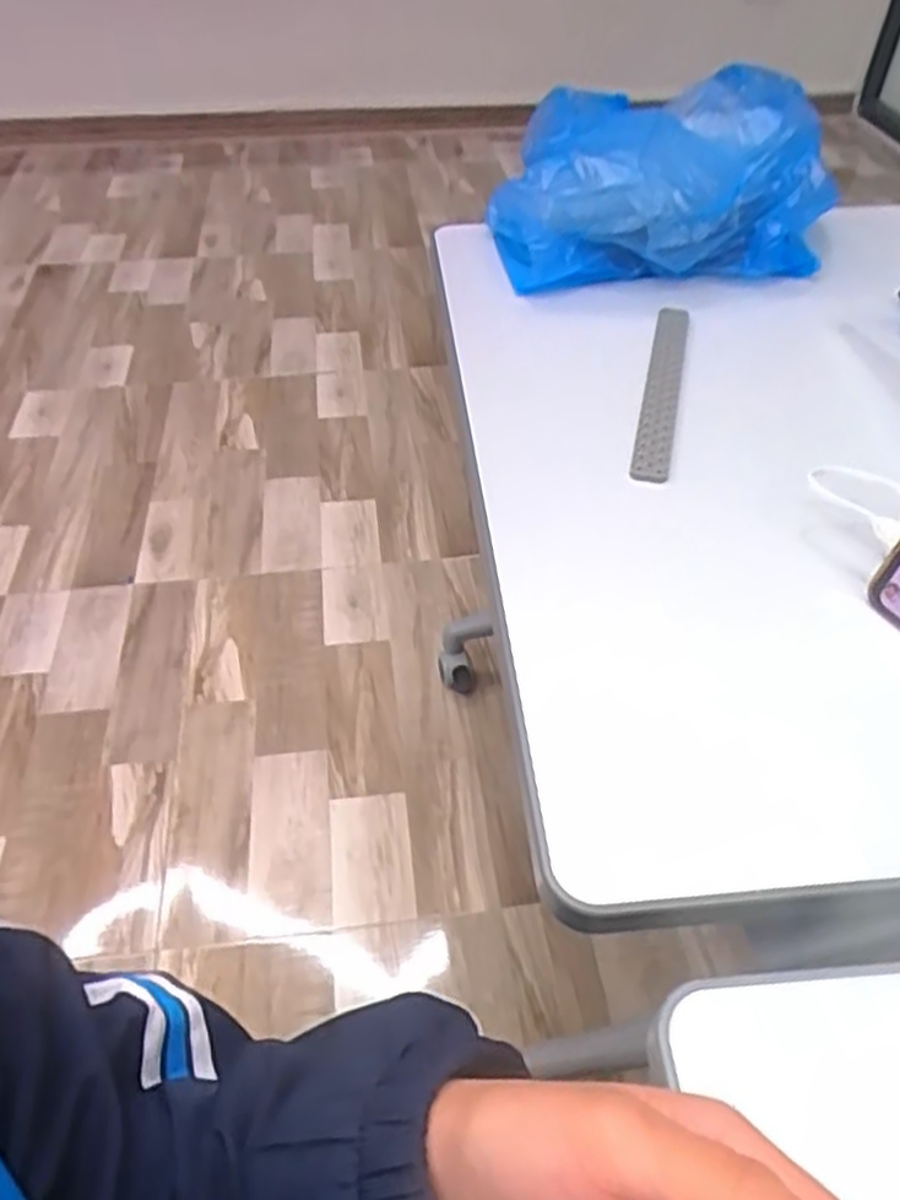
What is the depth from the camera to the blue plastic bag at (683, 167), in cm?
74.4
